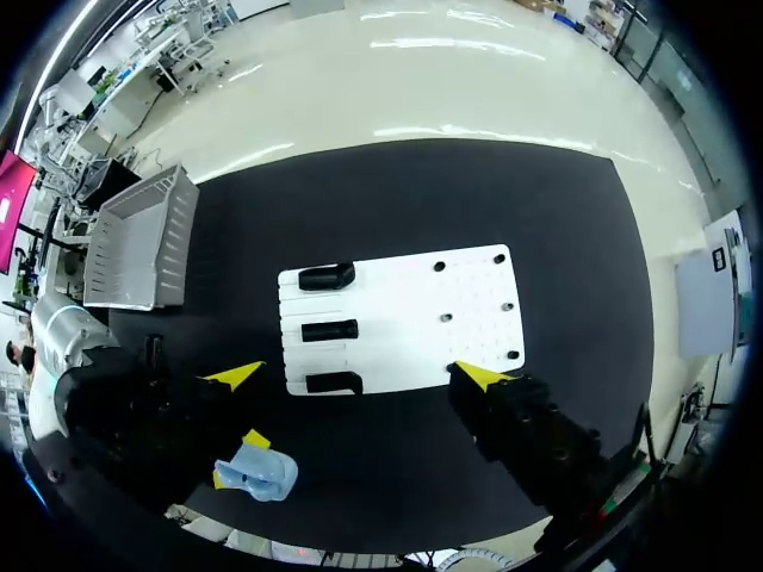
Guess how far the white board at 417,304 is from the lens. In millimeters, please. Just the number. 286
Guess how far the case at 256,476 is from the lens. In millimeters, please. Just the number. 87
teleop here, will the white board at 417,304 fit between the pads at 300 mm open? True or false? true
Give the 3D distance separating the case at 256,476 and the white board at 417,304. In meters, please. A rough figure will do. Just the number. 0.24
